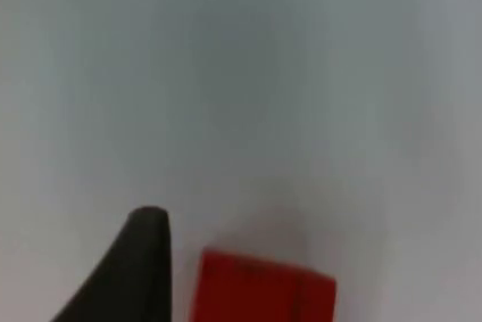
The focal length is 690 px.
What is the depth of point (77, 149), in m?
0.31
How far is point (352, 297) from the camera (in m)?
0.29
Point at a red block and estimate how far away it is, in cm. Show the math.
Position in the image: (265, 295)
Opposite edges: (197, 285), (335, 285)
Apparent size = 335 - 197 = 138 px
Physical size: about 5.1 cm
Distance from the camera = focal length * physical size / apparent size = 690 * 5.1 / 138 = 25.5 cm
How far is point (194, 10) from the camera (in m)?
0.33
